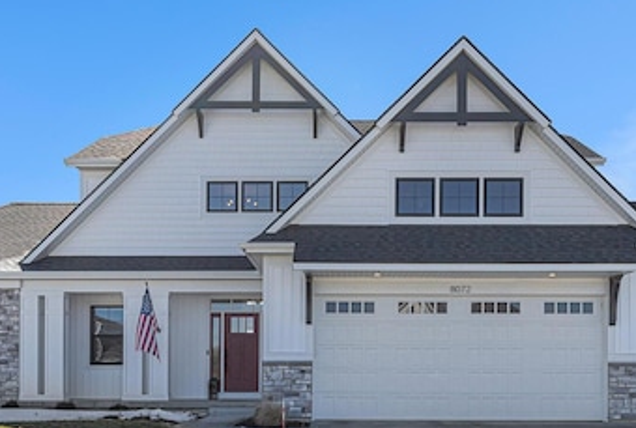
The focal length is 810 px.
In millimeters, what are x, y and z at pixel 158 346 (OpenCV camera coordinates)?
(-3838, 3190, 19728)

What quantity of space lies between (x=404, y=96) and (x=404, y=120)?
1.67 ft

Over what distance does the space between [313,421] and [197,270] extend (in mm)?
5002

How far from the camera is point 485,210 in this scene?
17317mm

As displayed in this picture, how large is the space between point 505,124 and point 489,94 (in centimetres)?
74

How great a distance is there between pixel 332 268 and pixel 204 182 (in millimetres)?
5765

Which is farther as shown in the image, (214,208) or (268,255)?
(214,208)

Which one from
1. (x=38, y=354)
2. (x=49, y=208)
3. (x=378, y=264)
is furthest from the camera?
(x=49, y=208)

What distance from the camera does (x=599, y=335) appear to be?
16678mm

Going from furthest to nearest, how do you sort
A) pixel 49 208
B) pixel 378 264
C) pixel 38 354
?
pixel 49 208, pixel 38 354, pixel 378 264

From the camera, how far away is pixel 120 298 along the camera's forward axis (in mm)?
20543

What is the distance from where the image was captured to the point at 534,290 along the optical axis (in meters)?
16.7

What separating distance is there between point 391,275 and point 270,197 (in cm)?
490

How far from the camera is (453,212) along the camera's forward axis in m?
17.4

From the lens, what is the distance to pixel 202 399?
794 inches

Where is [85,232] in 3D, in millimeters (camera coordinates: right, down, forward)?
(-5737, 455, 20242)

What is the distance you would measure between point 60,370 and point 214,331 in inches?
147

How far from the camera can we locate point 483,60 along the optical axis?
665 inches

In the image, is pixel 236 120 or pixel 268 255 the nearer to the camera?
pixel 268 255

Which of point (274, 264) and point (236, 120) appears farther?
point (236, 120)

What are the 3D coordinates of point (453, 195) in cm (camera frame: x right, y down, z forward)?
(293, -41, 1740)

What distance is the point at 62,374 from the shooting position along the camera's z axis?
19.7 m

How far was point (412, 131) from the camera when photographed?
17356 millimetres
